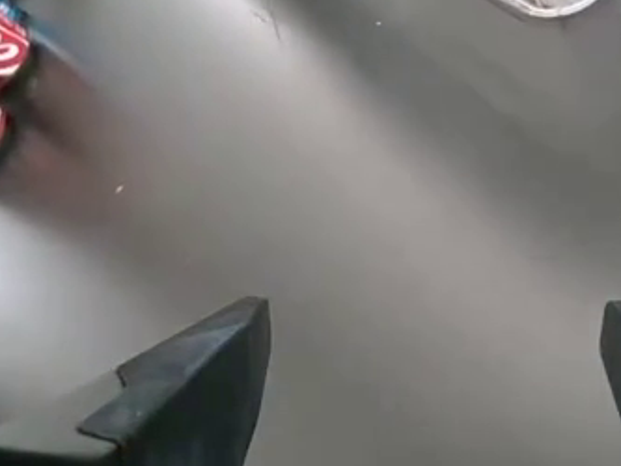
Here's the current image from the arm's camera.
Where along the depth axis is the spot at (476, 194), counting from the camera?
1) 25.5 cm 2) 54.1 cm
1)

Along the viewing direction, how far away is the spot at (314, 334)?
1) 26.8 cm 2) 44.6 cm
1)

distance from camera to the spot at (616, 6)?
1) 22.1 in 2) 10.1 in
2)

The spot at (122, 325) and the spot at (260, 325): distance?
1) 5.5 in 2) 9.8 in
2)

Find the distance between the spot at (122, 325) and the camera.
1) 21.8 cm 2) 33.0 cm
2)

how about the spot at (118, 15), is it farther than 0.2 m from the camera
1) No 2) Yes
2)

